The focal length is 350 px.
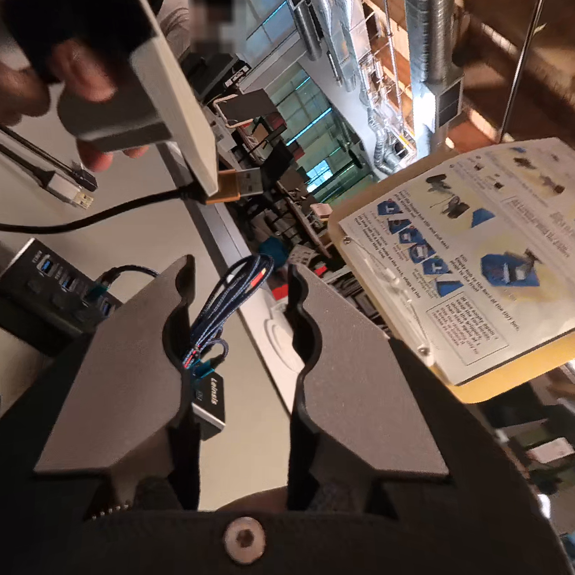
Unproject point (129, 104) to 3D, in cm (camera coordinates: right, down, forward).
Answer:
(-7.2, -8.1, 15.1)

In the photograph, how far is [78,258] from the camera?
24.3 centimetres

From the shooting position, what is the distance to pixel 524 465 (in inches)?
64.86

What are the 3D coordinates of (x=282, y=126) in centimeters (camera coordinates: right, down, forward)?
(-12.2, -206.0, 463.2)

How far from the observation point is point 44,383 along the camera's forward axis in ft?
0.24

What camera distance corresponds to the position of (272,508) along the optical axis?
0.20m

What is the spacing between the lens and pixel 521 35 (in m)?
3.27

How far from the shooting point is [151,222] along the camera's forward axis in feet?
1.26

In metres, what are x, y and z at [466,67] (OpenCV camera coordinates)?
(2.109, -2.671, 4.719)

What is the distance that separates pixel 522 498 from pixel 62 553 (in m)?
0.07

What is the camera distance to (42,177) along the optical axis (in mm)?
250

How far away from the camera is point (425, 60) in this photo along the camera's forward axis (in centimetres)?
382.1

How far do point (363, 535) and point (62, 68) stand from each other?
0.592ft

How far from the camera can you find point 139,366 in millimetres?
80

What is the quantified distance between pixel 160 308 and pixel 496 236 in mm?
524
